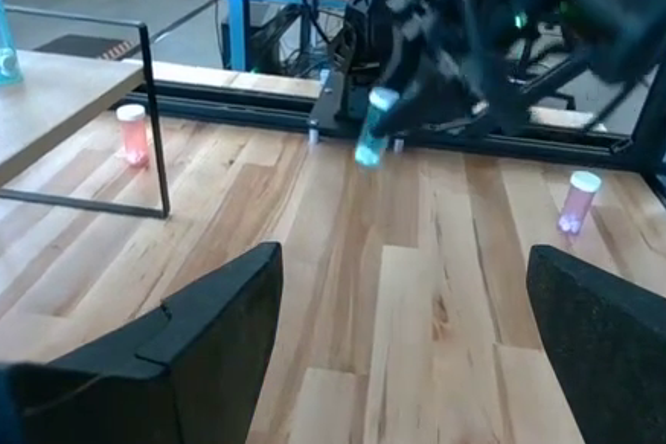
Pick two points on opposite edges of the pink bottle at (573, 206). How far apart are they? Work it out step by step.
True span ≈ 6.5 cm
Edge pixels: (562, 231), (589, 173)
Span in the image = √((589 − 562)² + (231 − 173)²) = 64 px
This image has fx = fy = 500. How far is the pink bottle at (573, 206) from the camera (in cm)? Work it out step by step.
Depth = focal length × true span ÷ span in the image = 500 × 6.5 ÷ 64 = 50.8 cm
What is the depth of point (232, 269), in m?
0.09
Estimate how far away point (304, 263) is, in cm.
42.7
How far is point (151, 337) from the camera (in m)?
0.06
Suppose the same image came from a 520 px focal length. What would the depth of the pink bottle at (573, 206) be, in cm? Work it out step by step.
Depth = focal length × true span ÷ span in the image = 520 × 6.5 ÷ 64 = 52.8 cm
